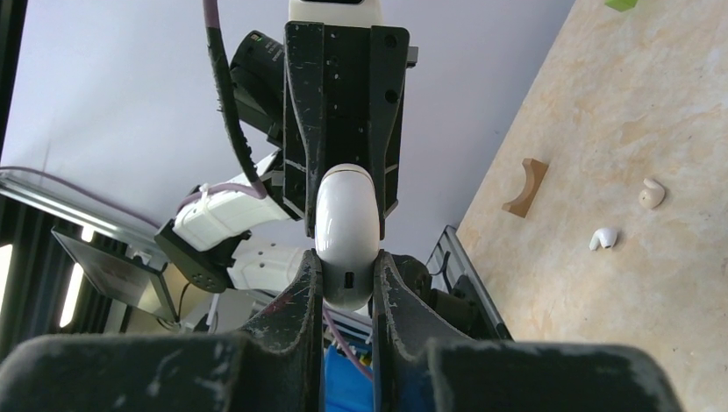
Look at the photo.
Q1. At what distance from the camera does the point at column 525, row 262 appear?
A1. 454 mm.

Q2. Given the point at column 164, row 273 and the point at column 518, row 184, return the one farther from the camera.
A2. The point at column 164, row 273.

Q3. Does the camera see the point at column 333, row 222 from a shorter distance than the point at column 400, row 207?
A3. Yep.

